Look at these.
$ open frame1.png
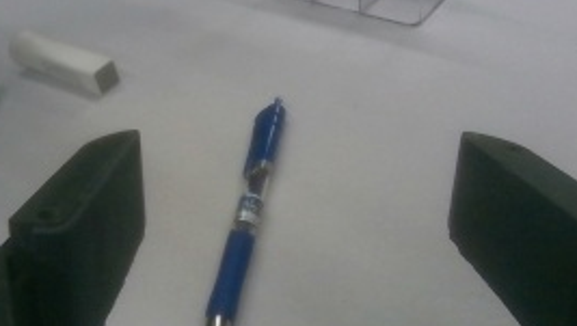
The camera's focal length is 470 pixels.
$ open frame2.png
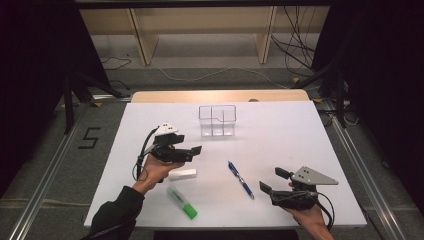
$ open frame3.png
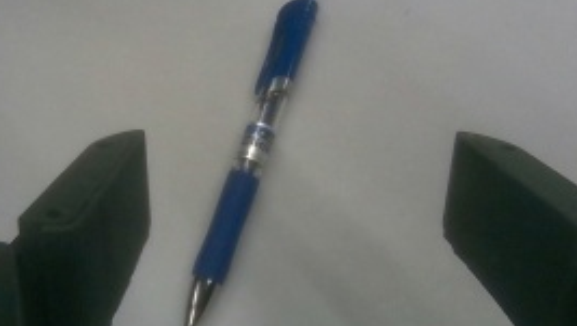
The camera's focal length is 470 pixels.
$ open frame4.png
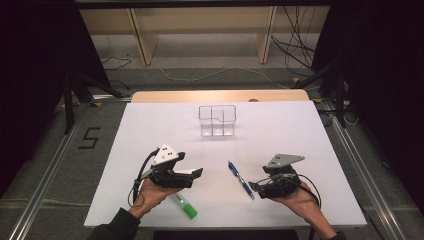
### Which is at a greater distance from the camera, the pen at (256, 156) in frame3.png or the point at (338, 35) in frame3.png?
The point at (338, 35) in frame3.png

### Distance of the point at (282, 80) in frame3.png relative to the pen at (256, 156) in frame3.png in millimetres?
34 mm

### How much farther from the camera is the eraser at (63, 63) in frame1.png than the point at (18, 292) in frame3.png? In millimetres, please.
239 mm

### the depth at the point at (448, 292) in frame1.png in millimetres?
188 mm

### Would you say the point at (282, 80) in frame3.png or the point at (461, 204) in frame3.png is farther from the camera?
The point at (282, 80) in frame3.png

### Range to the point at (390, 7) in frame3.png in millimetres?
210 mm

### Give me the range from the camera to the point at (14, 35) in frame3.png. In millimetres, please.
200 mm

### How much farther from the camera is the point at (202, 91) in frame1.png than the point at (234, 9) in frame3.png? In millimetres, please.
83 mm

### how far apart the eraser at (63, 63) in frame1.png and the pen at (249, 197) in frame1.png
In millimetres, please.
172 mm

